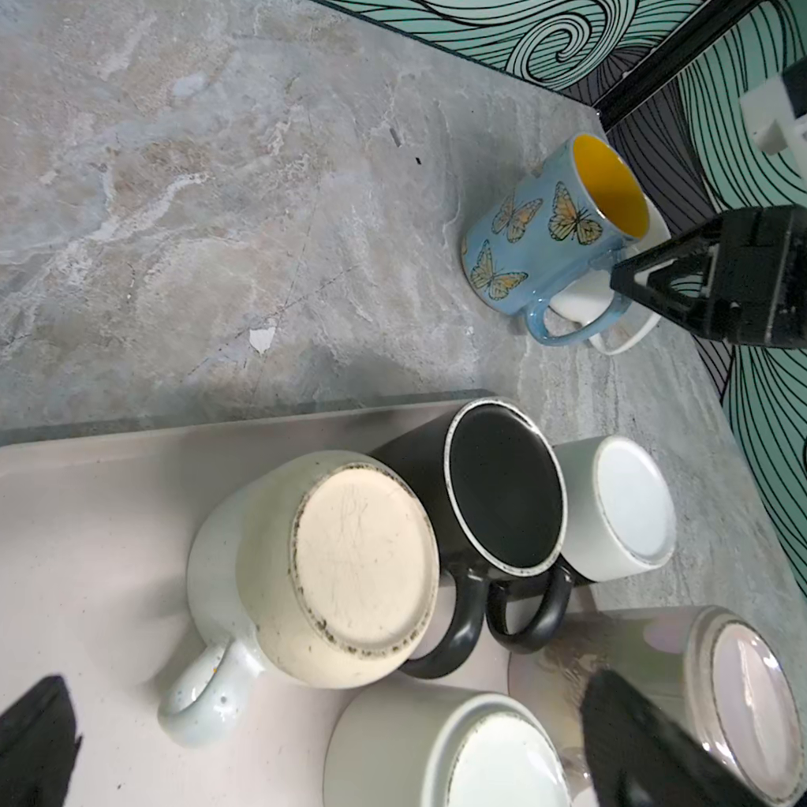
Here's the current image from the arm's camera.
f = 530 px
[request] If you scatter-plot the objects' pixel coordinates on matplotlib's default y-up axes without inverting them, which of the white mug seen at (444, 775) or the blue butterfly mug seen at (560, 229) is plotted lower?
[reply] The blue butterfly mug.
[request] In the unaltered camera image, is the blue butterfly mug seen at (560, 229) to the left or right of the gripper?
[reply] Right.
[request] In a selfie-style mirrored version of this photo, is the beige tray seen at (61, 524) on the left side?
[reply] No.
[request] If someone viewed this photo upside down, would the blue butterfly mug seen at (560, 229) look lower than the white mug seen at (444, 775) to them?
[reply] Yes.
